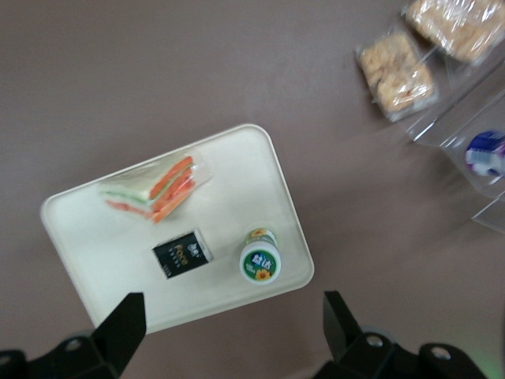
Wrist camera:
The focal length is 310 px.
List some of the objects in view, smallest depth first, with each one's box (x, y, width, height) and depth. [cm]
wrapped sandwich: [99, 155, 99, 68]; 37.4 cm
white green bottle: [240, 228, 41, 57]; 39.5 cm
clear plastic container: [402, 49, 103, 184]; 42.5 cm
small black box: [153, 230, 59, 48]; 45.7 cm
white plastic tray: [41, 124, 273, 208]; 49.5 cm

